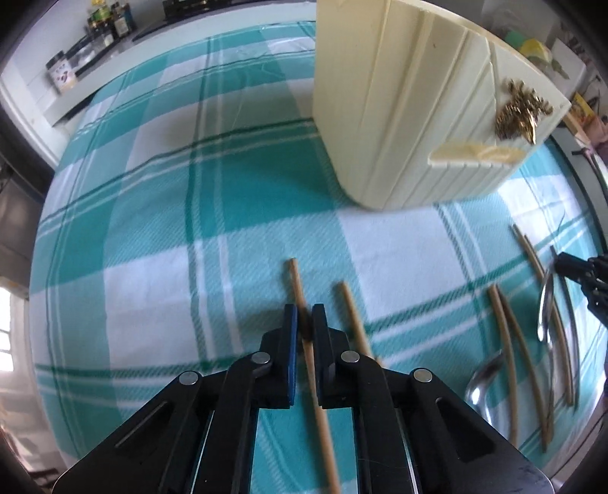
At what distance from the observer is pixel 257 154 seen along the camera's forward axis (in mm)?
168

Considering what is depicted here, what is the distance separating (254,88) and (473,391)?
324 mm

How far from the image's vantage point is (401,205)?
0.146 m

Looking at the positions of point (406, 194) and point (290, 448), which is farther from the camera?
point (406, 194)

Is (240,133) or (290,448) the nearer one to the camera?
(290,448)

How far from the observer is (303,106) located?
19.1cm

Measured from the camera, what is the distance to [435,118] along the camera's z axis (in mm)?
75

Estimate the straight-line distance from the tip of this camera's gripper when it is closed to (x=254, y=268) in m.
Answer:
0.038

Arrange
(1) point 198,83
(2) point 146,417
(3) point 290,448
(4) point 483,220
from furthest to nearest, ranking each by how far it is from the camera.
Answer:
1. (1) point 198,83
2. (4) point 483,220
3. (3) point 290,448
4. (2) point 146,417

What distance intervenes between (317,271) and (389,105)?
3.77 inches

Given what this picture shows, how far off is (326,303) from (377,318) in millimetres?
31

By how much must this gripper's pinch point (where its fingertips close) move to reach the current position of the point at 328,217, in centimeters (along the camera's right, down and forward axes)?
(1.7, -5.7, 1.8)

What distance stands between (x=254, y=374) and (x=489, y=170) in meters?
0.179

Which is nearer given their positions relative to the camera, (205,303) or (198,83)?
(205,303)

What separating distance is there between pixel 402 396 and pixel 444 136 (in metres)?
0.111

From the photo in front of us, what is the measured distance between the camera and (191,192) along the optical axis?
156 mm

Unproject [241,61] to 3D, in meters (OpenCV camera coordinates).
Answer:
(-0.083, -0.262, 0.237)

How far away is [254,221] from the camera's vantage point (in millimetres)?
147

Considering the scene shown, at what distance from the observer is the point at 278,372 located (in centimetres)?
7.5

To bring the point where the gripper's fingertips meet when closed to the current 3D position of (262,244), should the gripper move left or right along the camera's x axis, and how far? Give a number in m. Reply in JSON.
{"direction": "left", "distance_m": 0.024}

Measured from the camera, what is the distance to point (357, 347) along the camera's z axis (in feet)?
0.393

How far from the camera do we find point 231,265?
0.137 meters

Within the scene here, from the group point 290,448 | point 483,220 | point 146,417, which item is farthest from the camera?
point 483,220

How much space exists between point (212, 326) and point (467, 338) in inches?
6.37

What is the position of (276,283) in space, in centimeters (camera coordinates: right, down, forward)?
(-1.5, 1.8, 13.3)

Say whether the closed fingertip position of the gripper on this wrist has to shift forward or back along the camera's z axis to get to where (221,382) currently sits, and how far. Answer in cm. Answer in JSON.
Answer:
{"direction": "back", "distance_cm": 5.8}

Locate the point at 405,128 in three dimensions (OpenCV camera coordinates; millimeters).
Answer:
(45, -53, 85)
